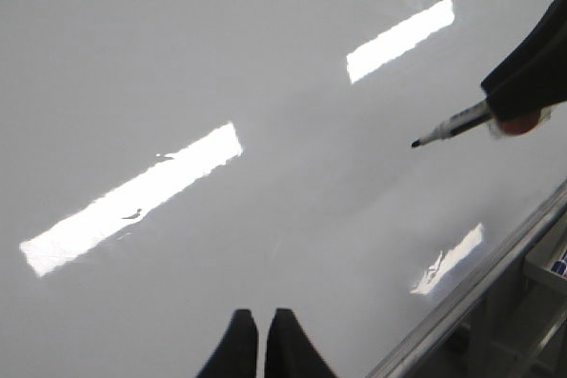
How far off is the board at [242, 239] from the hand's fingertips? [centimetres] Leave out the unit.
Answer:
28.5
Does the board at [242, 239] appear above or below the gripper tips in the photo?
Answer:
above
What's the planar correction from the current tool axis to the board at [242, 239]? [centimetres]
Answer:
1.3 left, then 9.2 down
